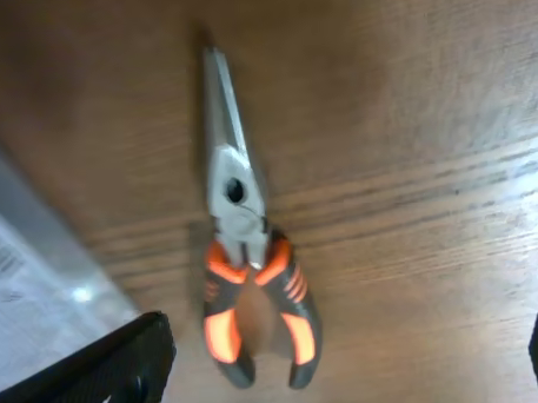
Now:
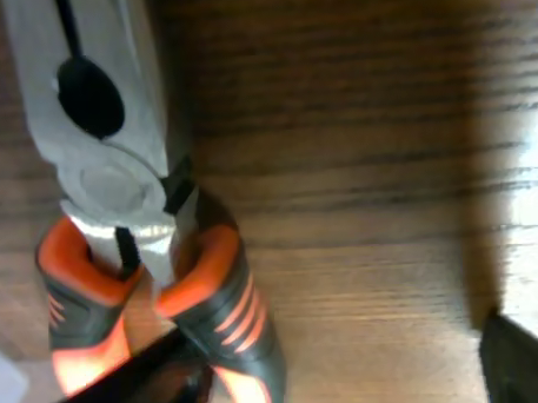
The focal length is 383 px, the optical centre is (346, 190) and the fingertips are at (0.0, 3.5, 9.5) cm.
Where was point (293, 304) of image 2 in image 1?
[321, 279]
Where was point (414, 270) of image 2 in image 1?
[385, 250]
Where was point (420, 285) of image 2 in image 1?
[390, 258]
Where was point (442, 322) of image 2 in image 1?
[406, 278]
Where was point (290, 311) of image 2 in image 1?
[320, 284]
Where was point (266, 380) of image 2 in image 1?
[310, 320]
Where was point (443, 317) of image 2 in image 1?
[406, 275]
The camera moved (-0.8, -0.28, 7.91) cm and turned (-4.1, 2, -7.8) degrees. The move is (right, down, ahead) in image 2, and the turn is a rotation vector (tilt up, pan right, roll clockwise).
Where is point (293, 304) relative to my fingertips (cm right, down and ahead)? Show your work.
Same point in image 1: (321, 279)
Lens distortion: small
With the camera's turn undone = (321, 279) rotated by (4.1, -2, 7.8) degrees = (298, 246)
Shift in y = 246 - 304 = -58 px
Pixels from centre = 246 - 190 = 56 px
Depth = (focal length * move down - pixels from centre * move ahead) / shift = (383 * (-0.28) - 56 * 7.91) / (-58) = (-107.24 - 442.96) / (-58) = -550.2 / (-58) = 9.5 cm
Right of the camera = (x - centre x) * depth / focal length = (293 - 346) * 9.5 / 383 = -1.3 cm
Down from the camera = (y - centre y) * depth / focal length = (304 - 190) * 9.5 / 383 = 2.8 cm
Offset = (right, down, depth) - fingertips = (-1.3, 2.8, 9.5) - (0.0, 3.5, 9.5) = (-1.3, -0.7, 0.0) cm
Is that point where the fingertips would close? yes
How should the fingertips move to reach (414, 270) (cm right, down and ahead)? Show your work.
Same point in image 1: (385, 250)
Lens distortion: small
With the camera's turn undone = (385, 250) rotated by (4.1, -2, 7.8) degrees = (365, 226)
Shift in x = 365 - 414 = -49 px
Pixels from centre = 365 - 346 = 19 px
Depth = (focal length * move right - pixels from centre * move ahead) / shift = (383 * (-0.8) - 19 * 7.91) / (-49) = (-306.4 - 150.29) / (-49) = -456.69 / (-49) = 9.3 cm
Right of the camera = (x - centre x) * depth / focal length = (414 - 346) * 9.3 / 383 = 1.7 cm
Down from the camera = (y - centre y) * depth / focal length = (270 - 190) * 9.3 / 383 = 1.9 cm
Offset = (right, down, depth) - fingertips = (1.7, 1.9, 9.3) - (0.0, 3.5, 9.5) = (1.7, -1.6, -0.2) cm
Is that point where the fingertips would close? maybe
